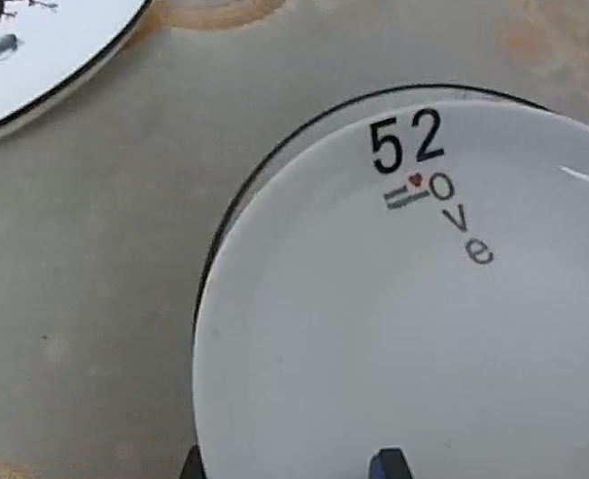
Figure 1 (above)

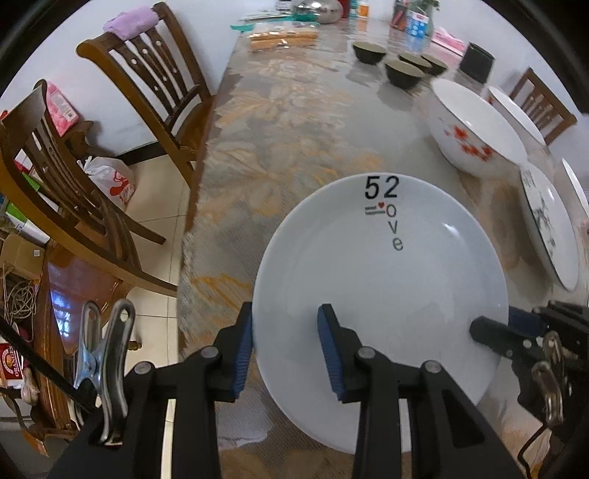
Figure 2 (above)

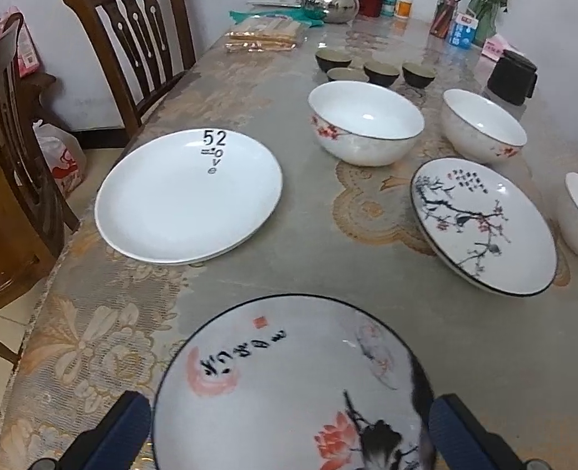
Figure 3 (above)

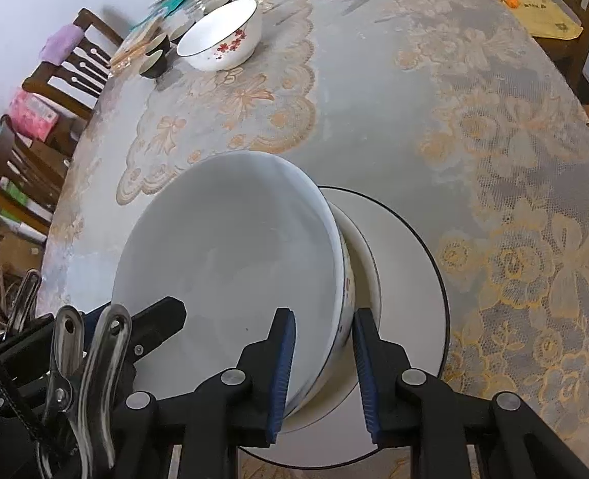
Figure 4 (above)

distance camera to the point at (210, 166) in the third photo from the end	18.5 cm.
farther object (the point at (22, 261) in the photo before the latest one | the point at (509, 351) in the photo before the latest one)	The point at (22, 261) in the photo before the latest one.
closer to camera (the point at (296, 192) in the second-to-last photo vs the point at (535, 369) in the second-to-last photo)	The point at (535, 369) in the second-to-last photo.
